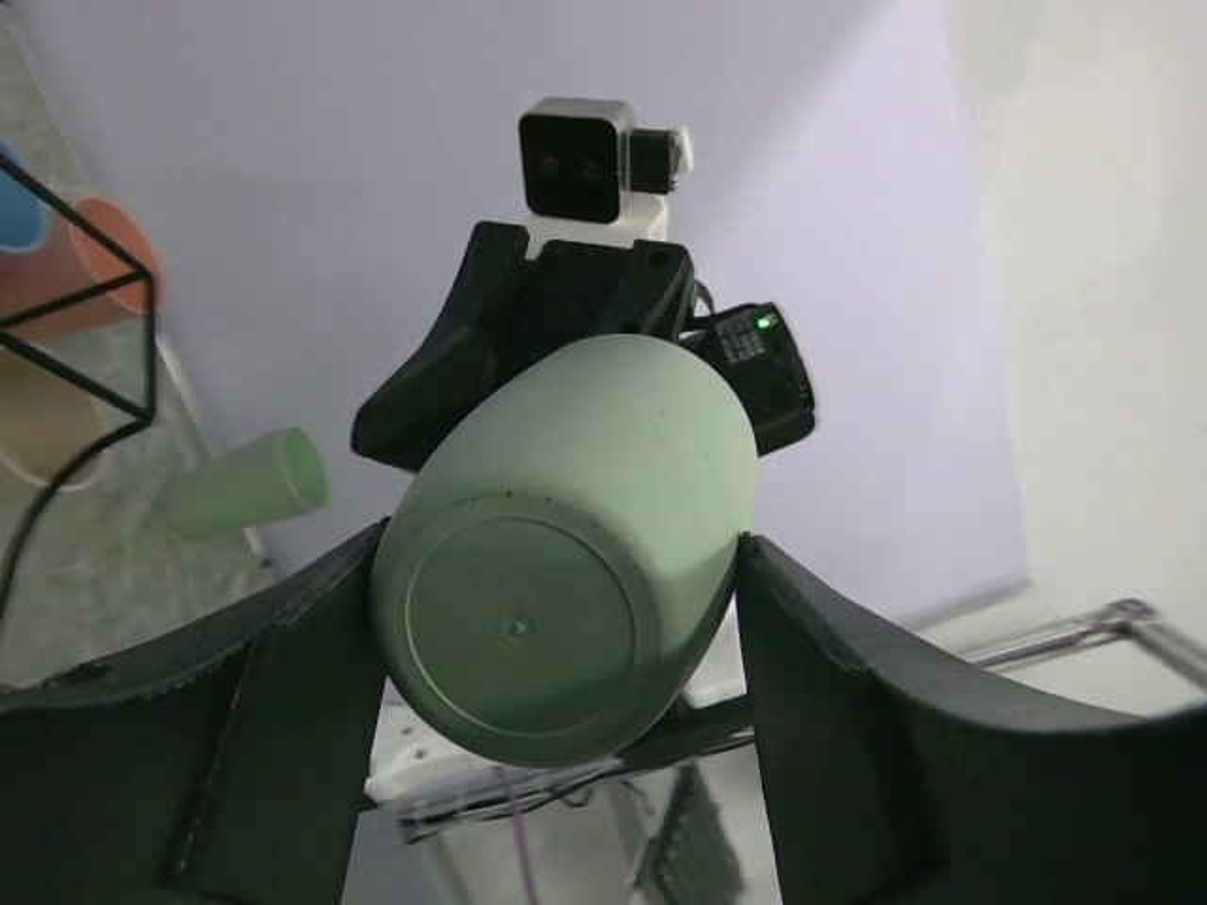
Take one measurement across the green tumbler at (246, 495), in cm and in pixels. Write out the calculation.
Physical span ≈ 7.1 cm
Opposite edges: (232, 451), (256, 524)
Span in the image = √((256 − 232)² + (524 − 451)²) = 77 px
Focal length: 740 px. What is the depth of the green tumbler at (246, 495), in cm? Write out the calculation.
Depth = focal length × physical span / span in the image = 740 × 7.1 / 77 = 68.2 cm
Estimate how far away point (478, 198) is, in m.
0.78
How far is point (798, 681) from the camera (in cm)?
9.7
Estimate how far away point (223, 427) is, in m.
0.82
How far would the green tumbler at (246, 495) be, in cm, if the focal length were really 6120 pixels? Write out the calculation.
Depth = focal length × physical span / span in the image = 6120 × 7.1 / 77 = 564.3 cm
